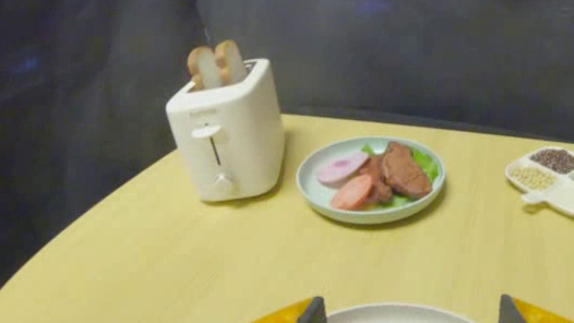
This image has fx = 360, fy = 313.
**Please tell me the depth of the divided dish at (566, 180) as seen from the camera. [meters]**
About 0.393 meters.

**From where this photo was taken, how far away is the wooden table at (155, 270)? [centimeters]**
About 43.8 centimeters.

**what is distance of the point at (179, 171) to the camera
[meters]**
About 0.678 meters.

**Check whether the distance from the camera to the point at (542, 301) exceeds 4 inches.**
Yes.

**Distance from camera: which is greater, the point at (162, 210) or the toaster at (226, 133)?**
The point at (162, 210).

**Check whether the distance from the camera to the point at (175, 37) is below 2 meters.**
Yes.

